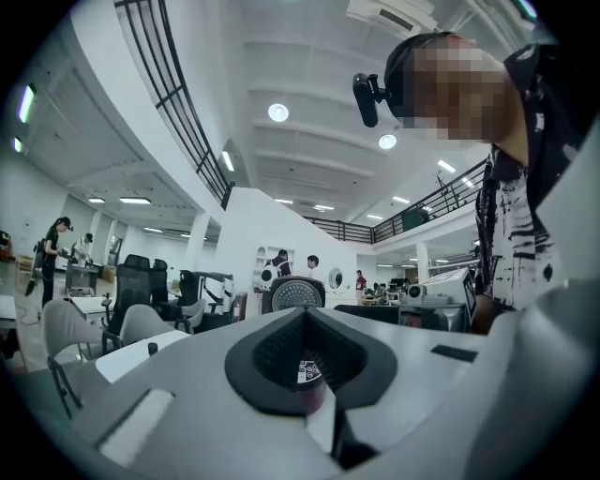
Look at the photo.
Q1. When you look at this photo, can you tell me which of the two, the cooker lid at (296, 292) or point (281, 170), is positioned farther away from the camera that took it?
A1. point (281, 170)

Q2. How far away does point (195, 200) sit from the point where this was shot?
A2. ~2.41 metres

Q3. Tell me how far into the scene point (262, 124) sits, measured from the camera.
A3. ~4.41 metres

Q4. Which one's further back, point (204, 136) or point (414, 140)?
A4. point (414, 140)

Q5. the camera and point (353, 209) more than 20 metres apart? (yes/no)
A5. no

